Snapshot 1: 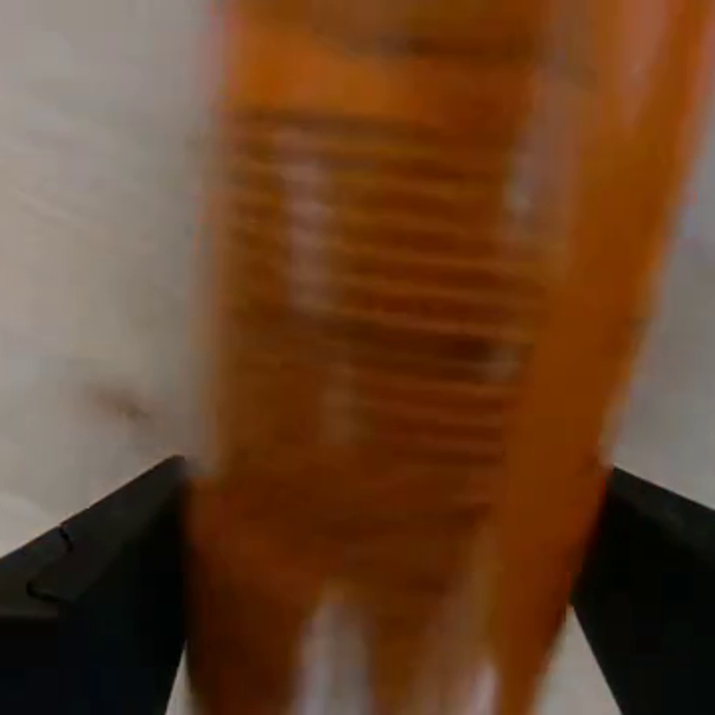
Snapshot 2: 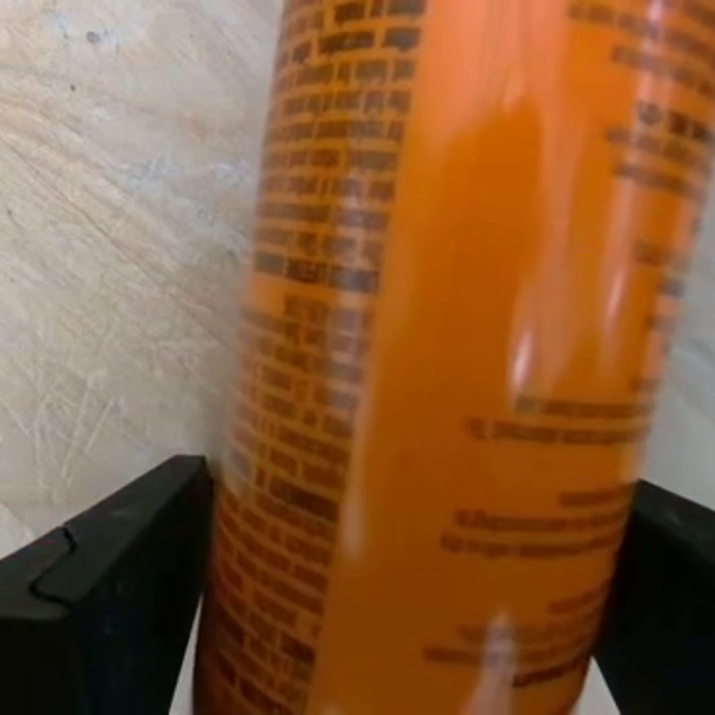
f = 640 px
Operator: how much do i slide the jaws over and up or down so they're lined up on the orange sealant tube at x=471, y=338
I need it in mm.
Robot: 5 millimetres to the right and 36 millimetres up
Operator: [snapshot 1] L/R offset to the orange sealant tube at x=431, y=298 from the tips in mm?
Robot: 4 millimetres to the right
